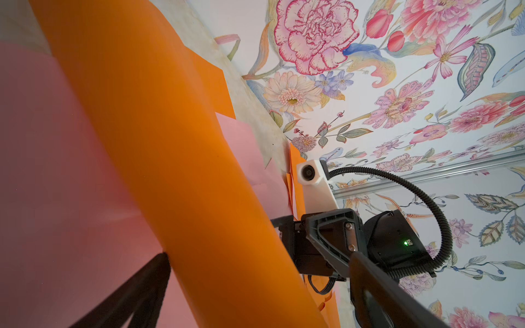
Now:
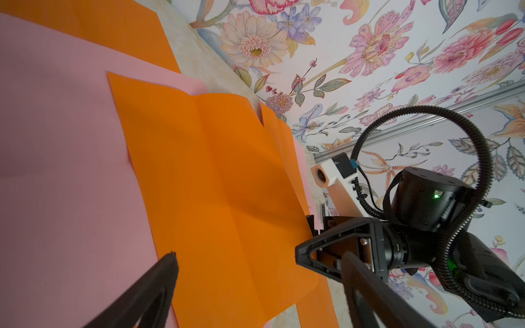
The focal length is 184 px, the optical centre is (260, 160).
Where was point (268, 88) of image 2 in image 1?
[296, 130]
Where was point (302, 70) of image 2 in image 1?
[329, 118]
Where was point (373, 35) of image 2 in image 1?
[397, 97]
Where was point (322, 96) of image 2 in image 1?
[344, 141]
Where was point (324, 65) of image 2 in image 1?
[350, 117]
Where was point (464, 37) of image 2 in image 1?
[480, 105]
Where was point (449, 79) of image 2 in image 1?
[466, 138]
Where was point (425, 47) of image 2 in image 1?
[444, 110]
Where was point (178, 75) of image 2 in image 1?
[233, 120]
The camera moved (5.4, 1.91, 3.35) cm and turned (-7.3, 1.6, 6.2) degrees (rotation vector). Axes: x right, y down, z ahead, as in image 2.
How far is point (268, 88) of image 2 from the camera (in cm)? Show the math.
Match in image 1: (296, 130)
Lens distortion: small, but non-square pixels can throw off triangulation
Estimated depth: about 47.3 cm
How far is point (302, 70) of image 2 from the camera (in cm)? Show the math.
Match in image 1: (329, 118)
Lens distortion: small, but non-square pixels can throw off triangulation
Estimated depth: about 43.7 cm
